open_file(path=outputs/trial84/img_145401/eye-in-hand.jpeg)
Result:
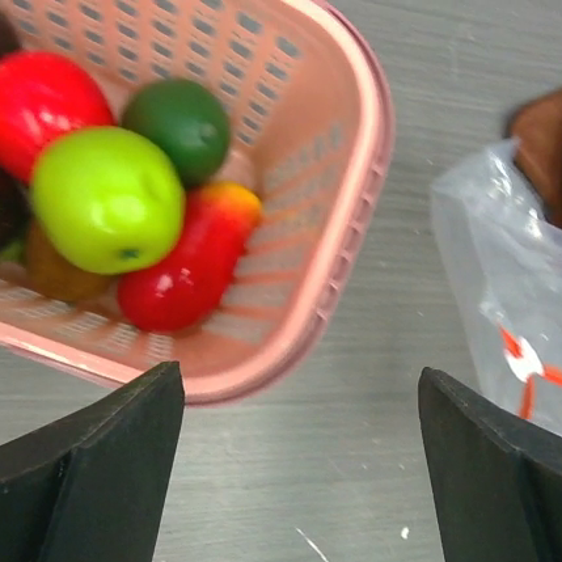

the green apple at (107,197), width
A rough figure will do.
8 centimetres

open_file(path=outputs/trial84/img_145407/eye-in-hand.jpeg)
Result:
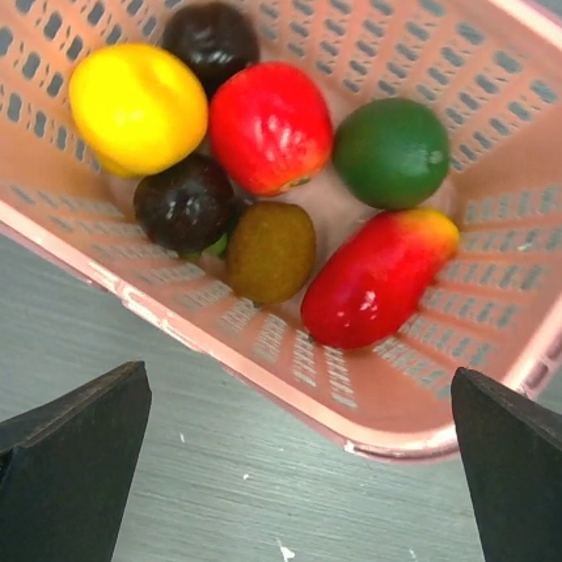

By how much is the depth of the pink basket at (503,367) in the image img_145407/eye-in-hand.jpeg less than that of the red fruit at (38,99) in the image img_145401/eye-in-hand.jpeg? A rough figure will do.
6 centimetres

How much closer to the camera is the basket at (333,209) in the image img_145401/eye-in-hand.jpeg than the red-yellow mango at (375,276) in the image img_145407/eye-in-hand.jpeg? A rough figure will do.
9 centimetres

